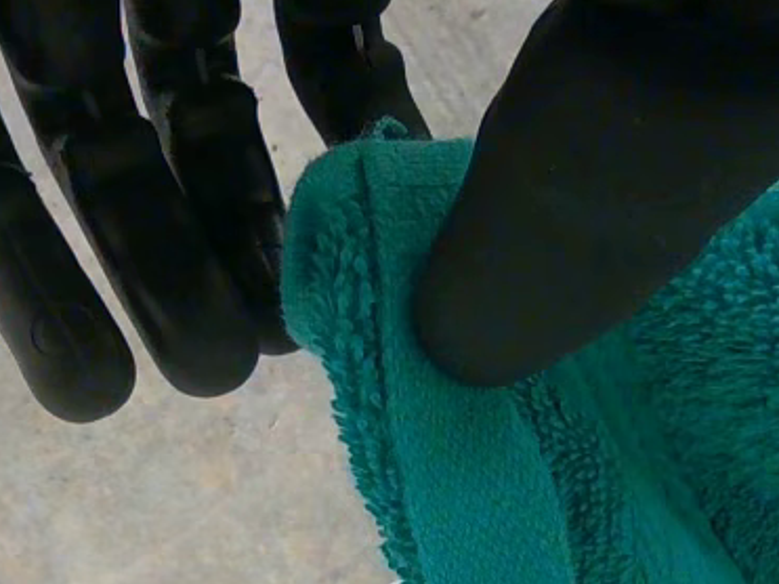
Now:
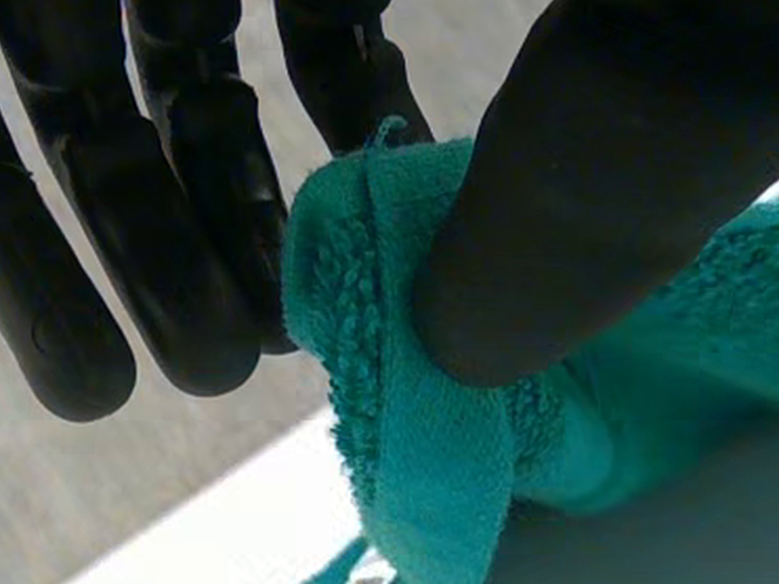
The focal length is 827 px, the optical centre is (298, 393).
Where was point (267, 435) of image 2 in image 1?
[373, 582]
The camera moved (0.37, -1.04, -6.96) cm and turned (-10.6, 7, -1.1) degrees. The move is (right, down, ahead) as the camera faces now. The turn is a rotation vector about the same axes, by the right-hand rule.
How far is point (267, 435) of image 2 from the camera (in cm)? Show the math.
Match in image 1: (373, 582)
Lens distortion: small
With the camera's turn undone = (373, 582) rotated by (10.6, -7, 1.1) degrees = (269, 426)
Shift in y = 426 - 435 = -9 px, too small to triangulate
Estimated depth ≈ 71.0 cm
